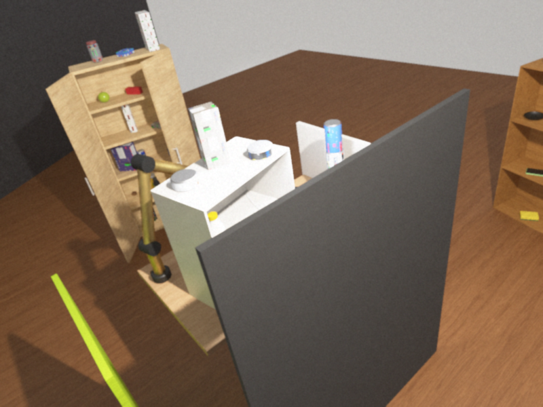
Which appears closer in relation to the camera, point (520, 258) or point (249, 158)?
point (249, 158)

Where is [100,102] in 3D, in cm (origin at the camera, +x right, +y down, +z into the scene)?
(-114.6, -67.8, 267.1)

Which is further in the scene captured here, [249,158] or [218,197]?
[249,158]

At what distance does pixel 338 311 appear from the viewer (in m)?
1.178

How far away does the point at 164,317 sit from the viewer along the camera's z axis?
2362 mm

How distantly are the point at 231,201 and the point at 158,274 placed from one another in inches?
15.69

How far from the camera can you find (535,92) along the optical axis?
7.768 feet

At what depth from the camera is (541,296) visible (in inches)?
82.32

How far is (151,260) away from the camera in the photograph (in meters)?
1.496

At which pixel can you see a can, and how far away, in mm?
(333, 136), 1544 mm

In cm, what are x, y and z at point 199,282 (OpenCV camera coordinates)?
(-24.5, 26.9, 135.7)

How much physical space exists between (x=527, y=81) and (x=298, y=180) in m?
1.472

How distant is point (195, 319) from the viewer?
1.370 metres

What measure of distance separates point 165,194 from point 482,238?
2.126 meters

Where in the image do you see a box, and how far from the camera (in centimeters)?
(210, 135), 121.8 centimeters

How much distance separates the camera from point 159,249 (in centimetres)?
148.4

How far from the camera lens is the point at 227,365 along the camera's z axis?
2.033 m

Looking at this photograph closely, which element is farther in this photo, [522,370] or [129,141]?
[129,141]

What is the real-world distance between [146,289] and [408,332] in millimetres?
1673
